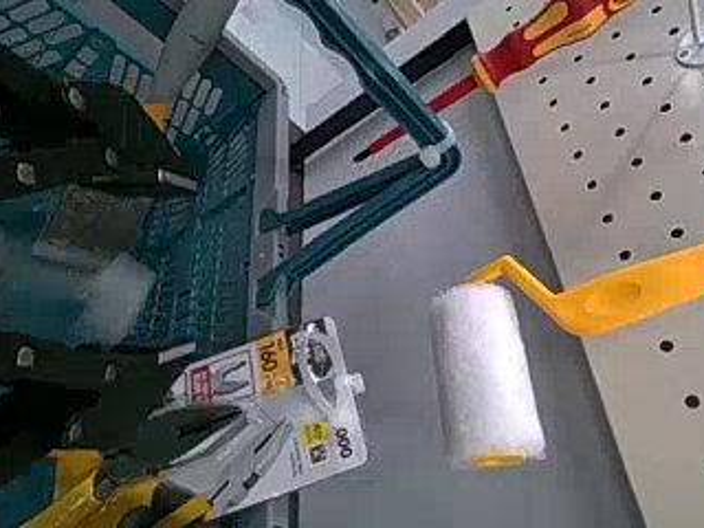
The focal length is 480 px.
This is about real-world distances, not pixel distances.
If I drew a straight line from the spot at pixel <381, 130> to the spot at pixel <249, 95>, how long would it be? 223mm.
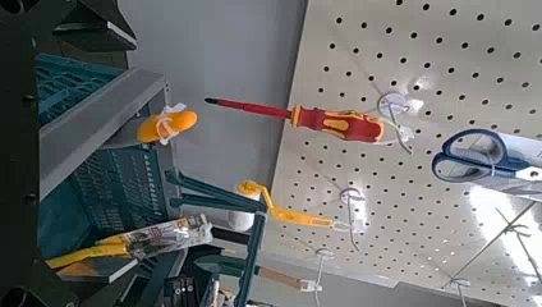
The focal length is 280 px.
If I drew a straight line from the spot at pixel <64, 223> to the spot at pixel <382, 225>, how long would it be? 500mm.
